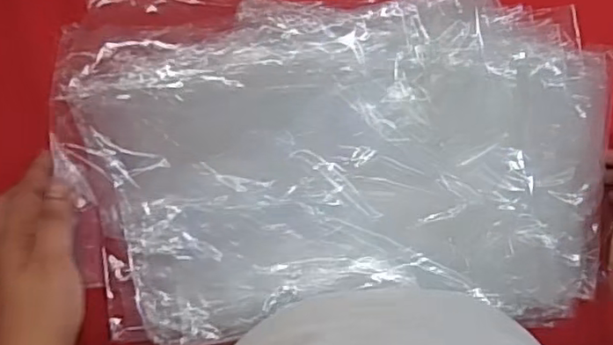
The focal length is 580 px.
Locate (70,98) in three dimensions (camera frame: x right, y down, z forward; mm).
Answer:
(-193, -62, 521)

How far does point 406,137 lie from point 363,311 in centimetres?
18.1

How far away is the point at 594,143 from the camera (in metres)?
0.495

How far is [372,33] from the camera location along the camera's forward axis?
1.690 feet

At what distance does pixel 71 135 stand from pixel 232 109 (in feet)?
0.443

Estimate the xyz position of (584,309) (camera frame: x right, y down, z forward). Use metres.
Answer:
(0.281, 0.139, 0.559)

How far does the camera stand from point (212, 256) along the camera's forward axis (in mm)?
527

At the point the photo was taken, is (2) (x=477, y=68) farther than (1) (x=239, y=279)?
No

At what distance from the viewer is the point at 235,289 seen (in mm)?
525

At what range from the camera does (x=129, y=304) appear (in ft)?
1.729

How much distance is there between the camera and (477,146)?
1.593 ft

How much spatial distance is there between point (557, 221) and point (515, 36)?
17.1cm

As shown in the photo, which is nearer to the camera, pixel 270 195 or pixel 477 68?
pixel 477 68

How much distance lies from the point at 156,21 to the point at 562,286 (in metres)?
0.431

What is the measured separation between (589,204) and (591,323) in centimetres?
13.4

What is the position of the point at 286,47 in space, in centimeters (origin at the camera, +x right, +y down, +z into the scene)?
(-1.6, -10.7, 51.1)

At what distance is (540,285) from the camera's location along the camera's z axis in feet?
1.663

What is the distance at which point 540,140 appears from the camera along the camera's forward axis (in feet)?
1.644

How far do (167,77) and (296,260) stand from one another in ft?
0.621

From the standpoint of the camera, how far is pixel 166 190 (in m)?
0.530
